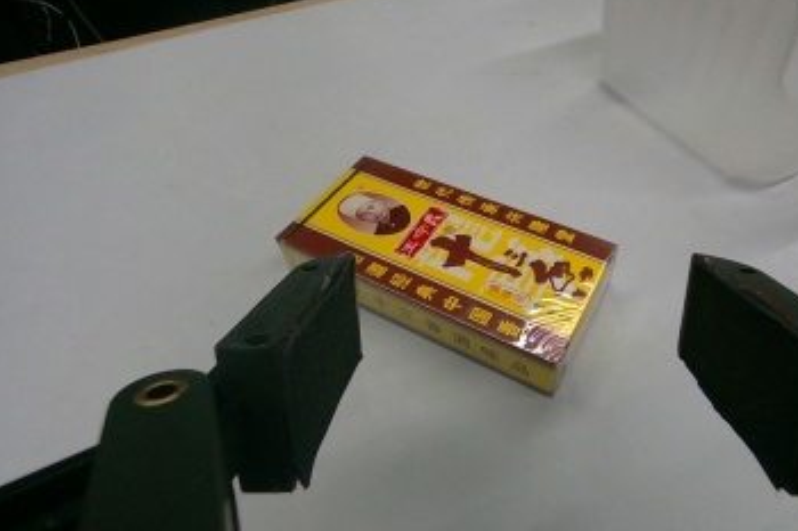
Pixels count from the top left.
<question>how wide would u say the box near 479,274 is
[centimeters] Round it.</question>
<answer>around 6 centimeters</answer>
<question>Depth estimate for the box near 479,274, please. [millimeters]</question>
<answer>around 183 millimeters</answer>
